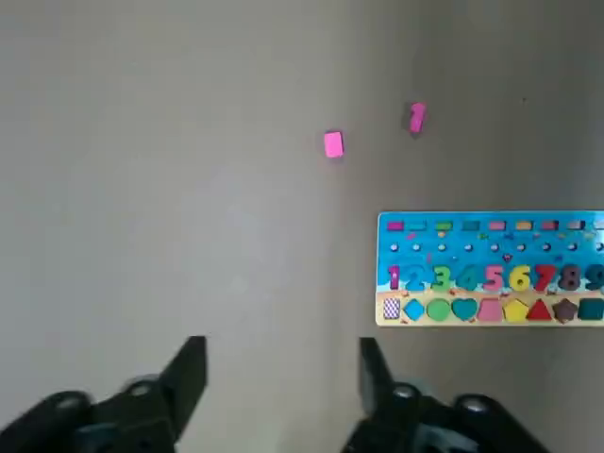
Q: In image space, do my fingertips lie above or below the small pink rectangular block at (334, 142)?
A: Below
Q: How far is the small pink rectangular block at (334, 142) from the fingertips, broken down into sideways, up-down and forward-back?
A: Right 0.044 m; up 0.129 m; forward 0.366 m
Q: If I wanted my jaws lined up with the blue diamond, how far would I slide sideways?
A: Right 0.169 m
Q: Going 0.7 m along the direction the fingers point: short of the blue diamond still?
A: No
